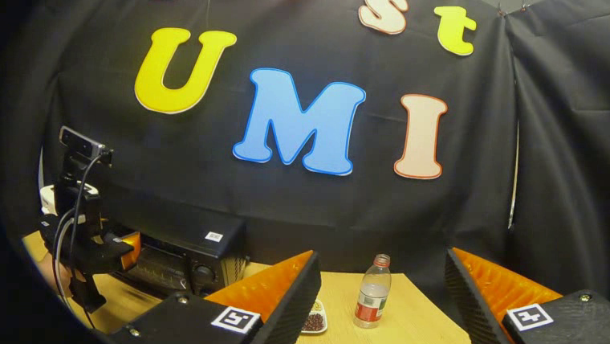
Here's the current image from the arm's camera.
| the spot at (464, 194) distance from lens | 28.9 inches |
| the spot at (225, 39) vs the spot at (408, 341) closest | the spot at (408, 341) |
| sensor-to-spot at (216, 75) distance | 27.0 inches |
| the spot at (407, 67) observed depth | 28.3 inches |
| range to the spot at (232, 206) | 28.1 inches |
